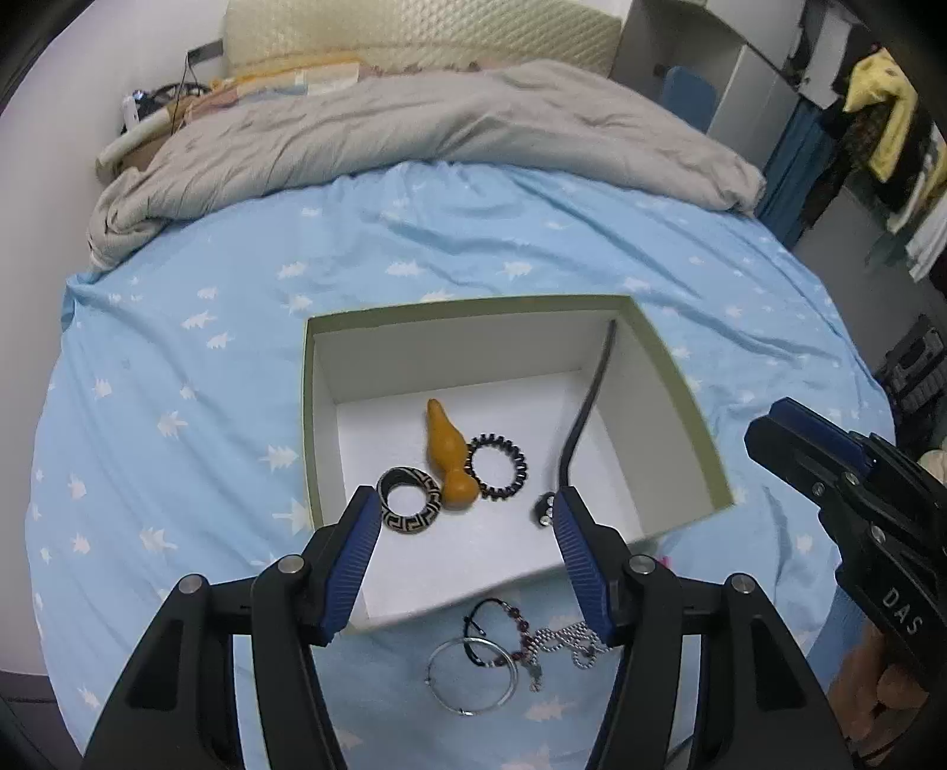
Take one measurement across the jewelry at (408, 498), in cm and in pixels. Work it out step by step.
True size ≈ 4.9 cm
Edge pixels: (408, 467), (408, 533)
Apparent size = 533 − 467 = 66 px
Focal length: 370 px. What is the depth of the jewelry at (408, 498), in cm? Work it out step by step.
Distance from the camera = focal length × true size ÷ apparent size = 370 × 4.9 ÷ 66 = 27.5 cm
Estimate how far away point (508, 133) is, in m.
0.511
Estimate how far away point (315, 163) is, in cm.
44.9
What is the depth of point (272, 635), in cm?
5.1
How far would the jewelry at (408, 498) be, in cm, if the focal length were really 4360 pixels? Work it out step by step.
Distance from the camera = focal length × true size ÷ apparent size = 4360 × 4.9 ÷ 66 = 323.7 cm
